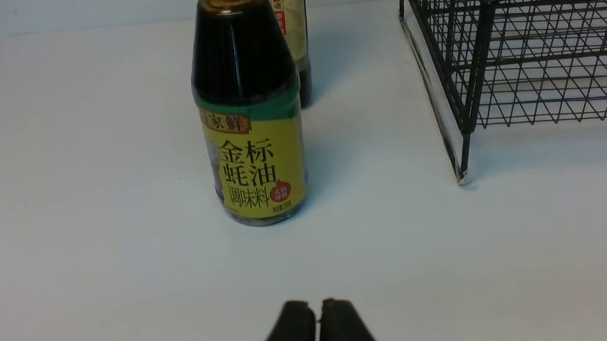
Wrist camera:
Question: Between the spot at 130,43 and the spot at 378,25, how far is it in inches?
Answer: That's roughly 9.0in.

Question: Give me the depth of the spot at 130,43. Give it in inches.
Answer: 21.1in or so.

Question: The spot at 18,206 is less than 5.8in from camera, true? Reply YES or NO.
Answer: NO

